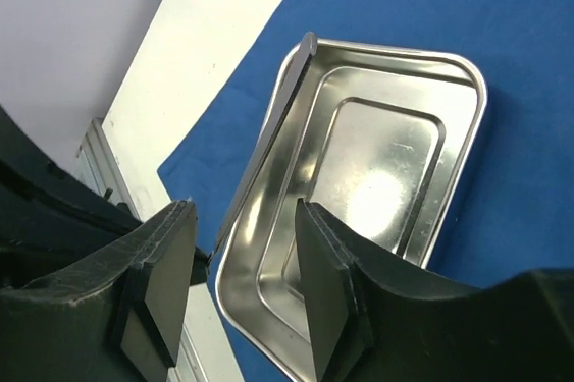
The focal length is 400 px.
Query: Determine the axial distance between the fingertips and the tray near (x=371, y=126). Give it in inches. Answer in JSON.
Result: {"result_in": 5.3}
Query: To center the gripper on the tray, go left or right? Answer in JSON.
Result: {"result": "right"}
